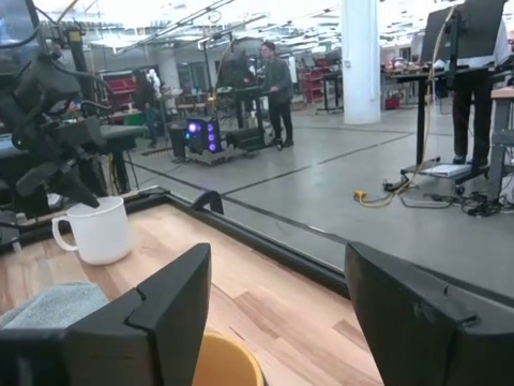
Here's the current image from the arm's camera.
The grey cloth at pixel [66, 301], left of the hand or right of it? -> left
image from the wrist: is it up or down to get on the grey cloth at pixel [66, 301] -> down
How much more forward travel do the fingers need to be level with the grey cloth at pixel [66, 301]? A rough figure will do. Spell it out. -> twenty-four centimetres
